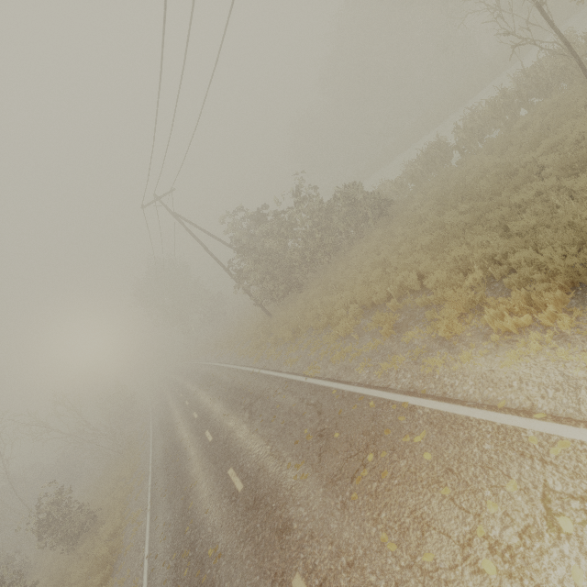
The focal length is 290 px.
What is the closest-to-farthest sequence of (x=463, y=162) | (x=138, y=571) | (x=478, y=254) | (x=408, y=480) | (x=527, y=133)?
(x=408, y=480), (x=478, y=254), (x=138, y=571), (x=527, y=133), (x=463, y=162)

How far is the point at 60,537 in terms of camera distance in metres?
14.8

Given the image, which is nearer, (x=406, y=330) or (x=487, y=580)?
(x=487, y=580)

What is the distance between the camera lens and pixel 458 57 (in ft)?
108

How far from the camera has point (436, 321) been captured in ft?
22.5

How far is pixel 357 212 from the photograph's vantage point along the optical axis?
18156mm

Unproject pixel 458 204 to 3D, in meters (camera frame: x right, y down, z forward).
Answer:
(6.01, -3.23, 10.72)

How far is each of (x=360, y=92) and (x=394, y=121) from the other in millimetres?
6055

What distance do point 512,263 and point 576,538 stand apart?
18.2 ft

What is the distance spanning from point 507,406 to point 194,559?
26.6 ft

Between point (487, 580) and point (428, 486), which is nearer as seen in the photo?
point (487, 580)

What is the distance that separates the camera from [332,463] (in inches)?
244

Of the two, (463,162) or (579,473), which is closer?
(579,473)

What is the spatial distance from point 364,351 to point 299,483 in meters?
4.05

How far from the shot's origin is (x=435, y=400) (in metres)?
5.56

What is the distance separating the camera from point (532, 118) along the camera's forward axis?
1216cm

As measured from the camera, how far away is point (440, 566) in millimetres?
3572

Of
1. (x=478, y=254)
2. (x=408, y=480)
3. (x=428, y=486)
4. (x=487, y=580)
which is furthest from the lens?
(x=478, y=254)

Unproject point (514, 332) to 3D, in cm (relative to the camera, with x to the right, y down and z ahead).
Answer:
(402, 71, 535)

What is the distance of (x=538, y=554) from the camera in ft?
10.0
